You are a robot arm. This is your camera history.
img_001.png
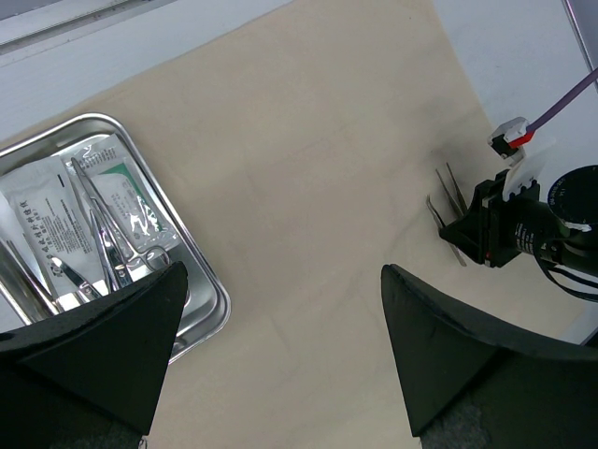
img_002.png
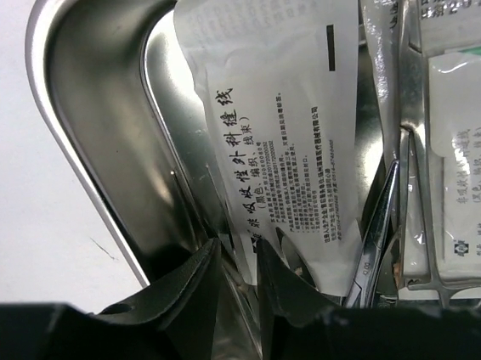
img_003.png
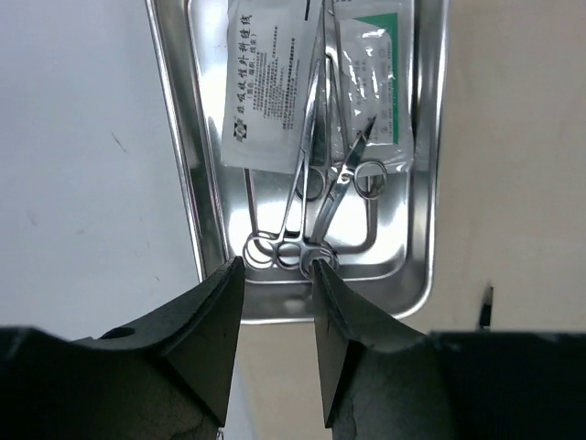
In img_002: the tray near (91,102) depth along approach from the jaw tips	0.011m.
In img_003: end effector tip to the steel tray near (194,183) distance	0.109m.
